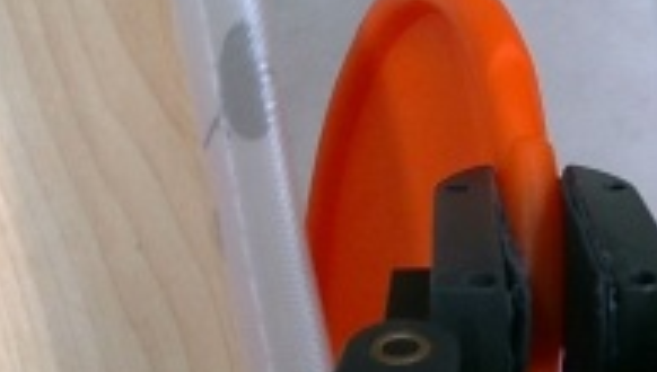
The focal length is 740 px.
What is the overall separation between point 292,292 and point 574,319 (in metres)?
0.035

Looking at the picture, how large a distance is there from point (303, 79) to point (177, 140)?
2.16 inches

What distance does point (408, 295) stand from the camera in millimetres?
93

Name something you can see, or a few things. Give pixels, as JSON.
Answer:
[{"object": "plate", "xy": [431, 140]}]

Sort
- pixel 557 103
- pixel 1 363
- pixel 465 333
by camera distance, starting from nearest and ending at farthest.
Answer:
1. pixel 465 333
2. pixel 1 363
3. pixel 557 103

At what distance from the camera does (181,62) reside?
0.309m

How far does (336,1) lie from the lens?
313 millimetres

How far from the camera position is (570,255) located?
3.56 inches

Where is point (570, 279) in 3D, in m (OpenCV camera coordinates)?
(0.031, 0.012, 0.090)

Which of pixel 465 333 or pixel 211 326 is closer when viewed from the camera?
pixel 465 333

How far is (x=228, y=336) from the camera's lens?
0.998ft

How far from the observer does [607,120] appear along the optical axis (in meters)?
0.321

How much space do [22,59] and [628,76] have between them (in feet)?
0.830

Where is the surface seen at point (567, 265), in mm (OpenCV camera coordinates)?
(32, 11, 94)

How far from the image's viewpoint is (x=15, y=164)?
0.989ft

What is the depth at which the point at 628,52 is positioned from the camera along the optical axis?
0.324 metres

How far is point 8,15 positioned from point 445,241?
26.3cm
